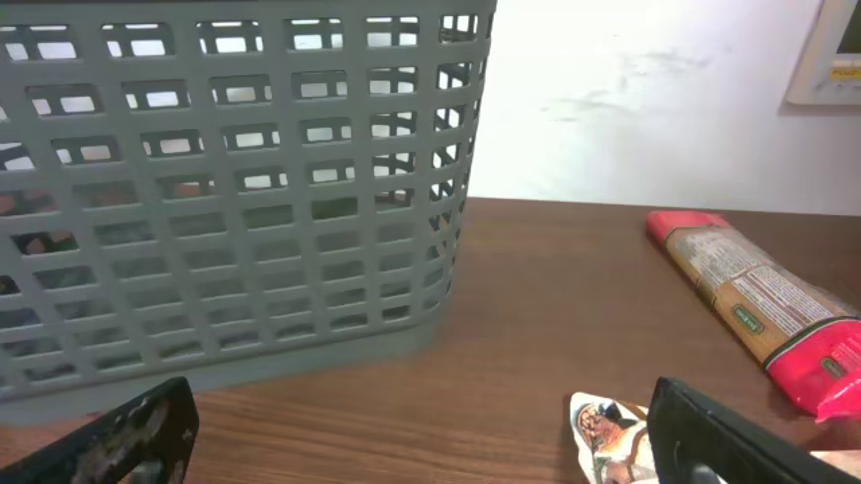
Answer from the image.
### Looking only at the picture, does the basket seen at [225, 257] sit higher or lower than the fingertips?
In the picture, the basket seen at [225, 257] appears higher than the fingertips.

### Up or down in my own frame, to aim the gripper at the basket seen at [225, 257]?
For pointing at the basket seen at [225, 257], the required vertical shift in the gripper frame is down.

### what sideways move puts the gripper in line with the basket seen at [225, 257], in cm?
My estimate is 11.5 cm to the left.

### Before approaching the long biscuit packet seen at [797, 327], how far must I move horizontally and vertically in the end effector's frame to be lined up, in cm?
Move the gripper 27.2 cm to the right and 11.9 cm down.

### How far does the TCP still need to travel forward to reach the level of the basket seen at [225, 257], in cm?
Approx. 14.9 cm.

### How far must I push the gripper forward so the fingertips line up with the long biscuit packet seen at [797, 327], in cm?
Still 19.4 cm.

